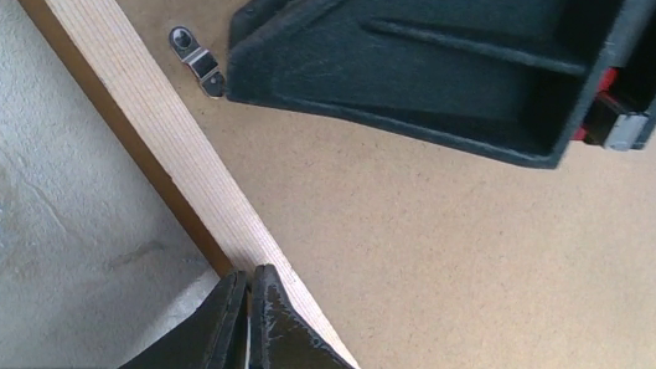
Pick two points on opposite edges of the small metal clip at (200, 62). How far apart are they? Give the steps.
Physical span ≈ 2.3 cm
Edge pixels: (174, 27), (224, 94)
Span in pixels = √((224 − 174)² + (94 − 27)²) = 84 px
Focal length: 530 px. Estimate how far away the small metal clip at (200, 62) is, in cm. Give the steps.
Distance = focal length × physical span / span in pixels = 530 × 2.3 / 84 = 14.5 cm
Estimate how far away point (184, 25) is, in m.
0.148
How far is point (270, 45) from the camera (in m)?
0.122
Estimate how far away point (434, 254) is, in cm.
20.4
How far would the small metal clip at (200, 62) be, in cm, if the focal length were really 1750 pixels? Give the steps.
Distance = focal length × physical span / span in pixels = 1750 × 2.3 / 84 = 47.9 cm
